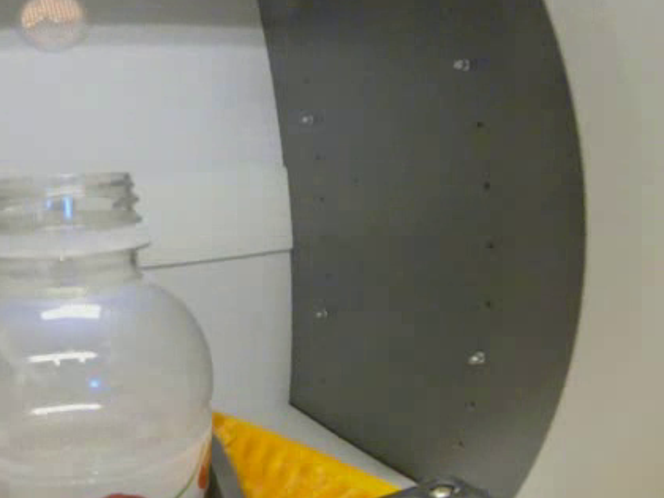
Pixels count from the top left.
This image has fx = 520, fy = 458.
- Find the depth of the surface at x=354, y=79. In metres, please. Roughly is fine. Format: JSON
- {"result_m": 0.33}
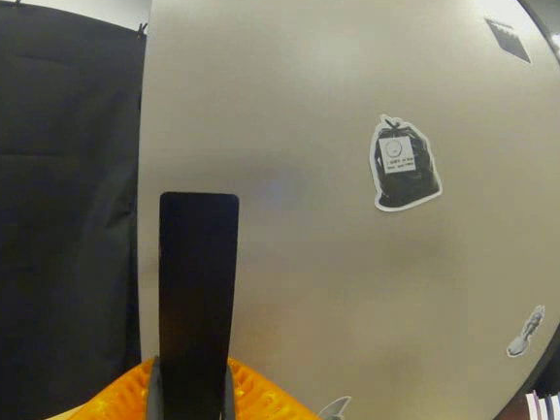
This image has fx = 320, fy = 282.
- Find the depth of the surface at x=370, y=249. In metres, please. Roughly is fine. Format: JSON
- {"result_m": 0.15}
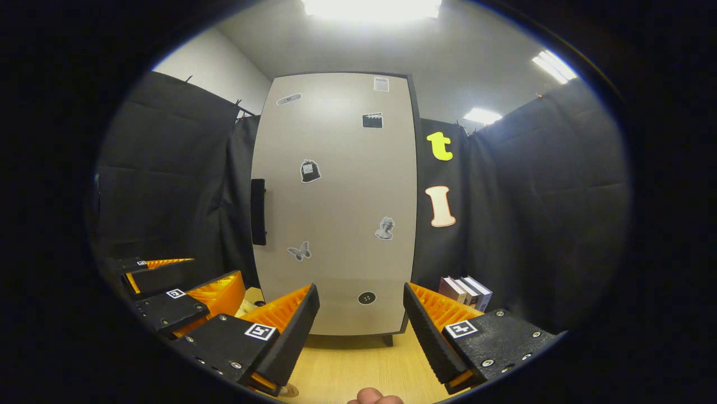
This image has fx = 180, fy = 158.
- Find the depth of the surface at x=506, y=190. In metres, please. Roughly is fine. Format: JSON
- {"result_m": 0.64}
